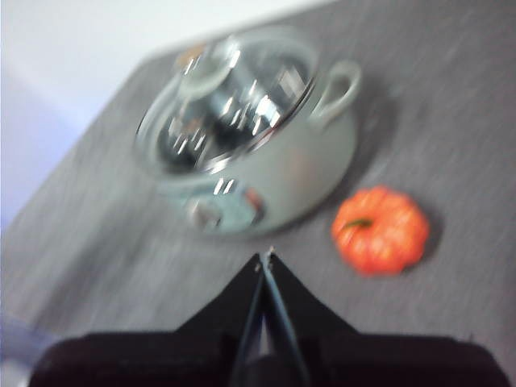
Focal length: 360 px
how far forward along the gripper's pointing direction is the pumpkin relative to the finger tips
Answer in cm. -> 16.8 centimetres
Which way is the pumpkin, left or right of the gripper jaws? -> Right
